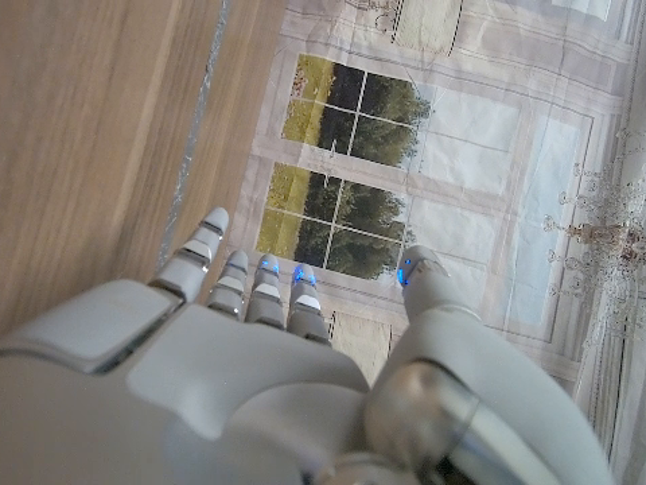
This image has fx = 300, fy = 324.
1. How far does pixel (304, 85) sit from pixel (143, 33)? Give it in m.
0.418 m
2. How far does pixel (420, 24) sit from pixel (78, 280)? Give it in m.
0.649 m
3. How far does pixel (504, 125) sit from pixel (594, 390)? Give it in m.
0.469 m
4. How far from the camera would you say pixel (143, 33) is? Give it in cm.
16.5 cm
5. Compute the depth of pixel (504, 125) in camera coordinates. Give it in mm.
581 mm
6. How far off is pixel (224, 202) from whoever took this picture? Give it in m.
0.429 m
